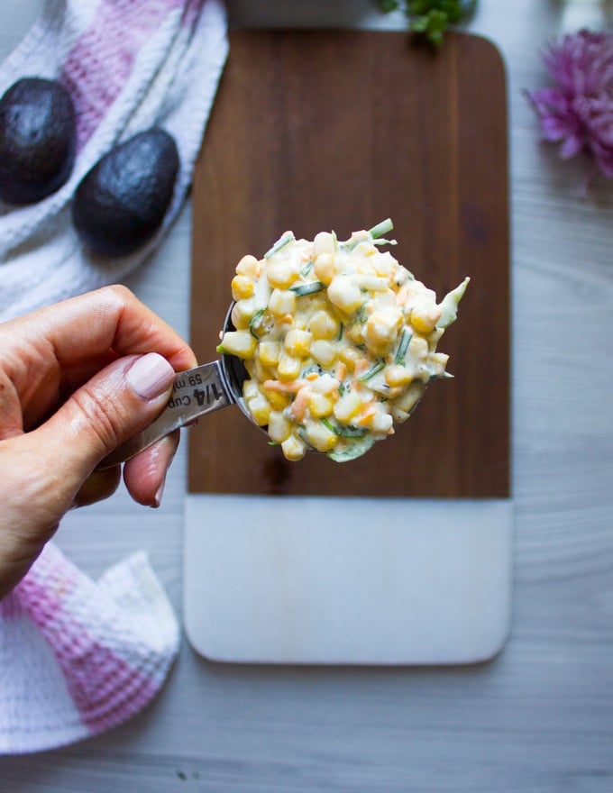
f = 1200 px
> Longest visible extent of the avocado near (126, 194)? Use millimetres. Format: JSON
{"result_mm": 91}
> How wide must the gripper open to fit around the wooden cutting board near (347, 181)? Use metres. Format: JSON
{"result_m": 0.213}
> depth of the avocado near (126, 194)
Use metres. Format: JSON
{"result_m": 0.768}
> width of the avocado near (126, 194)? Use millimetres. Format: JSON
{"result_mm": 56}
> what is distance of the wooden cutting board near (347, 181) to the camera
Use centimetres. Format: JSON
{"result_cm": 82.0}
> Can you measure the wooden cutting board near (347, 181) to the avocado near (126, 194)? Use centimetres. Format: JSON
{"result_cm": 15.3}
